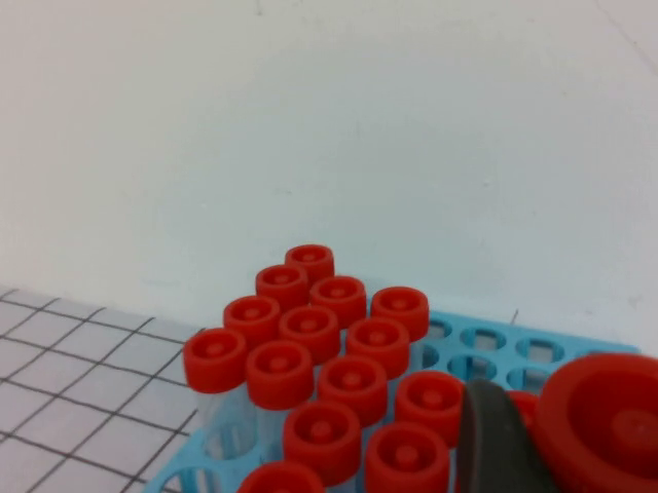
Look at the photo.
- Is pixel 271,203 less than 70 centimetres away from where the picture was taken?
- yes
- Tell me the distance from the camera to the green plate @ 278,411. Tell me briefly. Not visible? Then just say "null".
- null
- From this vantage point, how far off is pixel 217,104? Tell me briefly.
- The picture puts pixel 217,104 at a depth of 39.1 centimetres.
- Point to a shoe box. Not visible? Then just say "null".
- null
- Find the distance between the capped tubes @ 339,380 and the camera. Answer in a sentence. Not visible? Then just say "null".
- The camera is separated from the capped tubes @ 339,380 by 25.2 centimetres.
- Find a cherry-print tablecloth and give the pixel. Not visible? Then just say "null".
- null
